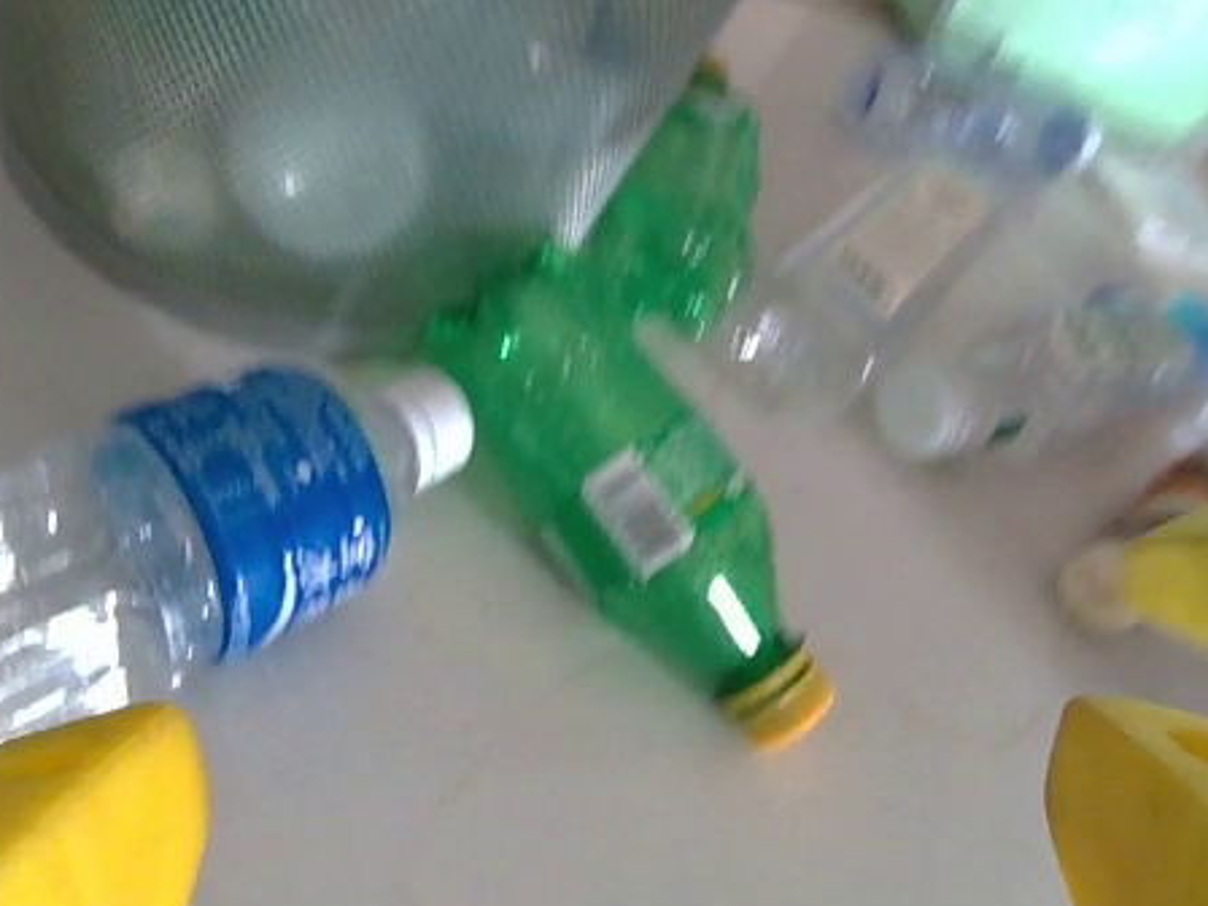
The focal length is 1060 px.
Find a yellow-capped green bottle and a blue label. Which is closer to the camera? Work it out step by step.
Yellow-capped green bottle: pixel (626, 484), depth ≈ 28.9 cm
Blue label: pixel (268, 451), depth ≈ 23.9 cm
Compare the depths: 23.9 < 28.9
Closer: blue label
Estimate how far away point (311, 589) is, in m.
0.246
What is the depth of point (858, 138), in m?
0.587
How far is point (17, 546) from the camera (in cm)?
20.5
